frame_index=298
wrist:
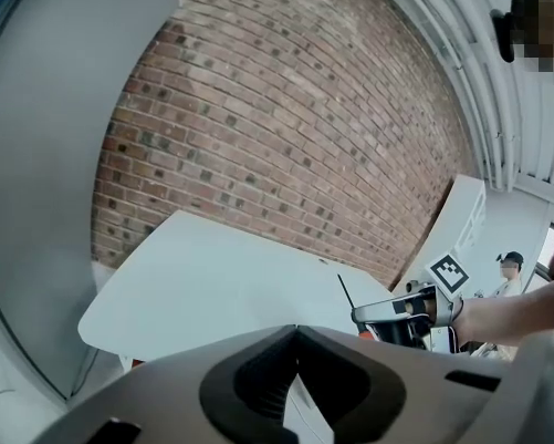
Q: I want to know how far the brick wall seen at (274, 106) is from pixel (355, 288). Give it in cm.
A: 88.9
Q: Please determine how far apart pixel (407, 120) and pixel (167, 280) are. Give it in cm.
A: 139.2
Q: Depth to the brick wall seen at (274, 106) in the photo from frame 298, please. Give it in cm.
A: 64.4
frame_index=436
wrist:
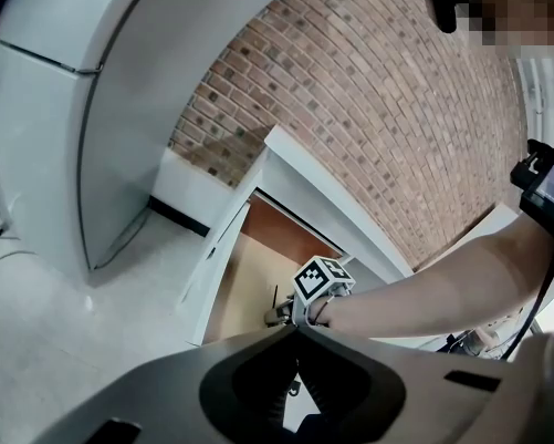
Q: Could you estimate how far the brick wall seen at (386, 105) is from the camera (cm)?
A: 64.5
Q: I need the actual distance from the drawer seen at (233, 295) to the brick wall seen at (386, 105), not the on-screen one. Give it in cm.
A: 100.8
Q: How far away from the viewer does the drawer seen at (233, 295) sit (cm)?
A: 32.3
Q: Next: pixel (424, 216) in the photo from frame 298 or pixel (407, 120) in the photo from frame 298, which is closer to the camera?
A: pixel (407, 120) in the photo from frame 298
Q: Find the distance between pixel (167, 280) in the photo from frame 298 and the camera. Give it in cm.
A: 30.2
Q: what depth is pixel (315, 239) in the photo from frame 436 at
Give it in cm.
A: 40.6
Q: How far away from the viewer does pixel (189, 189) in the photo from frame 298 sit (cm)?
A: 66.4
